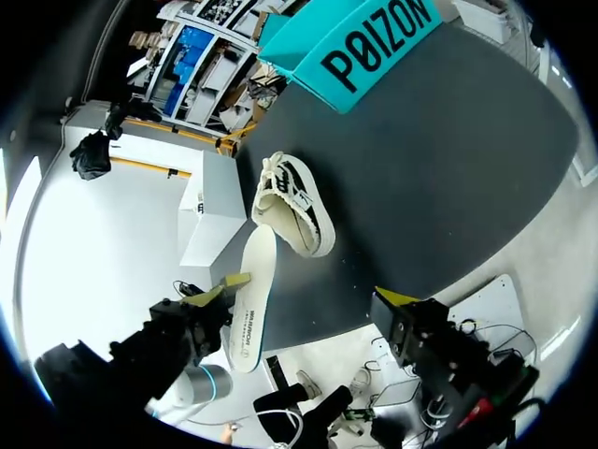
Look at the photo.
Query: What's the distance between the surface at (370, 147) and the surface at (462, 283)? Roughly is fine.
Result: 33 in
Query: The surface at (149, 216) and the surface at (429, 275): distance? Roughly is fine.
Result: 79 in
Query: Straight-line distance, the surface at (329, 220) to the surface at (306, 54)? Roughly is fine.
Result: 20 in
